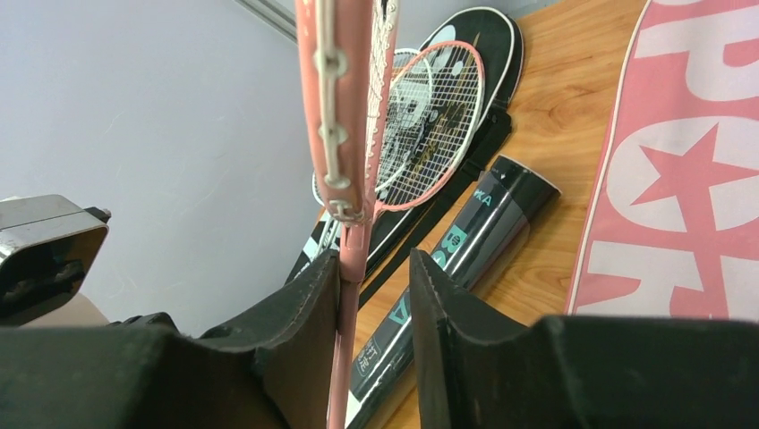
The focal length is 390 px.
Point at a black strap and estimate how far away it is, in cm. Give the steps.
Location: (486, 147)
Edges: (391, 275), (506, 114)
Size in the image = sqrt((506 - 391)^2 + (275 - 114)^2) = 198 px
Actual size: about 23.8 cm
Depth = focal length * actual size / size in the image = 390 * 23.8 / 198 = 46.9 cm
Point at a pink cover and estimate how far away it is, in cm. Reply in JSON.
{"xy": [668, 256], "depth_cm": 26.4}
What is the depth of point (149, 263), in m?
0.601
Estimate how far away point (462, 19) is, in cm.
54.1
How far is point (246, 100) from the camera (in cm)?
67.8
